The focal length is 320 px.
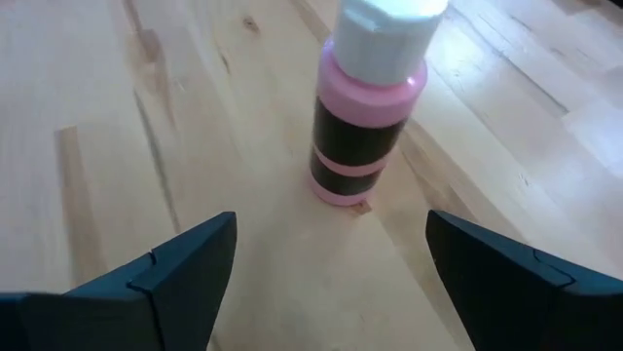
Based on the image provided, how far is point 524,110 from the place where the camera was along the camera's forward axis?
0.190 metres

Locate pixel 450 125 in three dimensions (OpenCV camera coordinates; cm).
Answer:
(8.1, -2.8, 18.2)

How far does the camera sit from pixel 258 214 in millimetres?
150

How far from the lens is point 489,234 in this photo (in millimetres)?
85

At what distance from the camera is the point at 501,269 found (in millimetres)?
72

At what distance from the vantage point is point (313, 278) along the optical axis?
0.137 metres

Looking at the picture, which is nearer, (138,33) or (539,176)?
(539,176)

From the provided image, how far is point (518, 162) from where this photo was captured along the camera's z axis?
17.2 cm

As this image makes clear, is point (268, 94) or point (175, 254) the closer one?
point (175, 254)

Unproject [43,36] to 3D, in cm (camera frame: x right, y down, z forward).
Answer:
(-17.1, -8.8, 20.2)

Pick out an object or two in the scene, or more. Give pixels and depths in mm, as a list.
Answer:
- pink paint bottle [370,117]: 95 mm

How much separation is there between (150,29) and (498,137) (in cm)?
22.9

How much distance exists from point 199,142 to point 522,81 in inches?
8.01

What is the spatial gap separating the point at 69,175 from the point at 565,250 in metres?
0.242

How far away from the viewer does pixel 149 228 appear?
144 mm

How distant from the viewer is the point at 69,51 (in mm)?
197

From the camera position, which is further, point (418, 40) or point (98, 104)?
point (98, 104)

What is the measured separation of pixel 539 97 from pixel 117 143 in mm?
249
